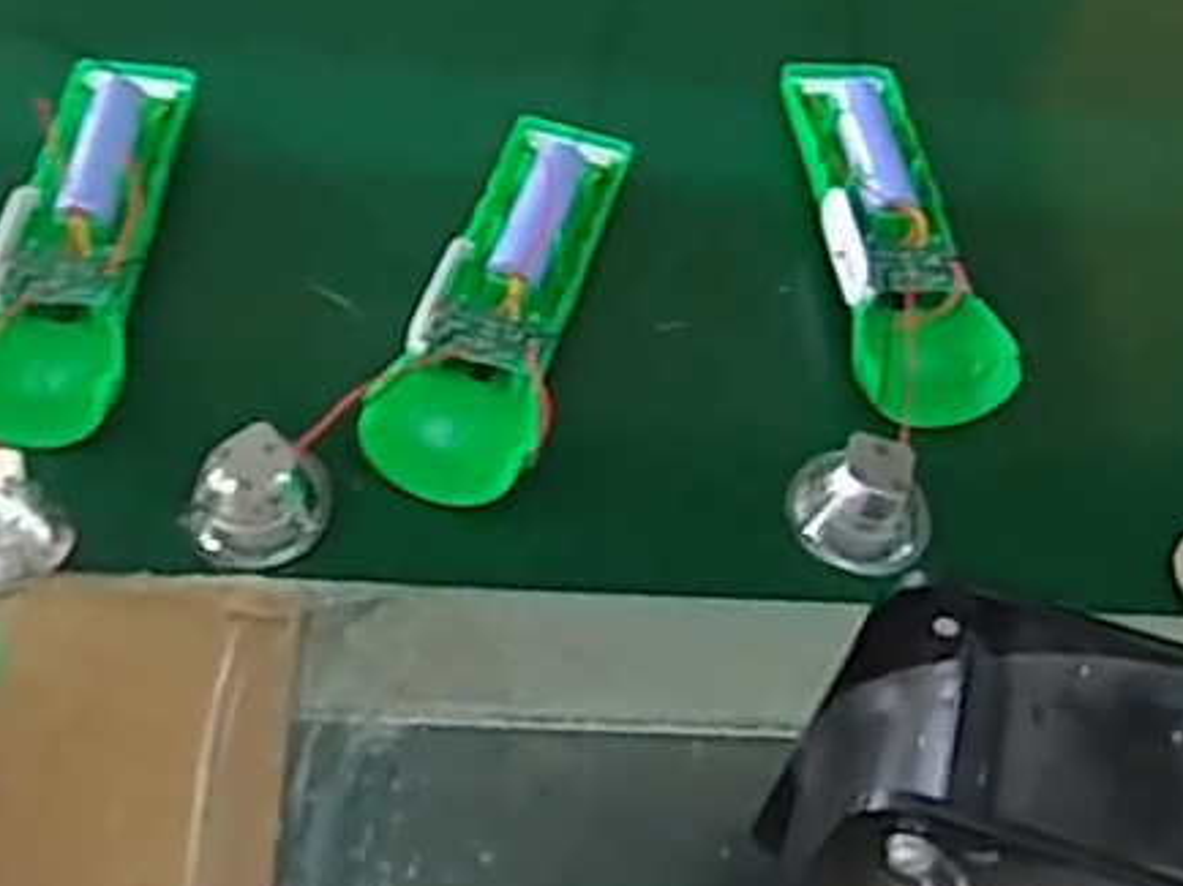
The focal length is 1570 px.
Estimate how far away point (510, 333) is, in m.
0.514
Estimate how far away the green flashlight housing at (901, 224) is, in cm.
55.5
